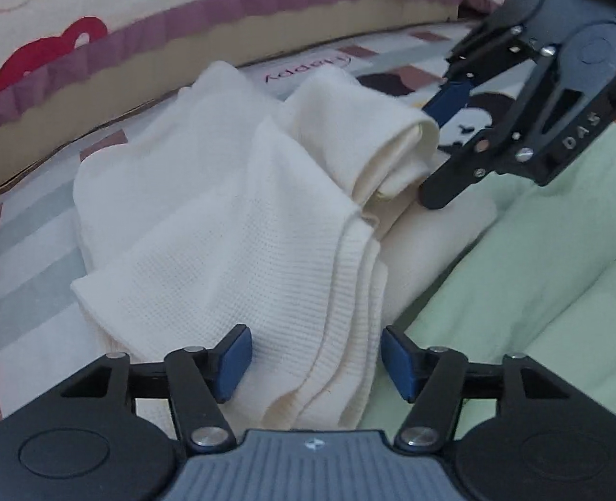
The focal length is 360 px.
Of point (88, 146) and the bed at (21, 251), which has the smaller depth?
the bed at (21, 251)
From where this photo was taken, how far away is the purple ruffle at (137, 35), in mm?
381mm
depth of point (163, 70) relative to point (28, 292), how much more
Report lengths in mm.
157mm
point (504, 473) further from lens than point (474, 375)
no
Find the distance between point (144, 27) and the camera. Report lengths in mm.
380mm
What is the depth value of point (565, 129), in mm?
111mm
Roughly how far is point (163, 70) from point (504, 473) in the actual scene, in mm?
556mm
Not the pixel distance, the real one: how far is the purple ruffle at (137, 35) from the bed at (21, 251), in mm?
319mm
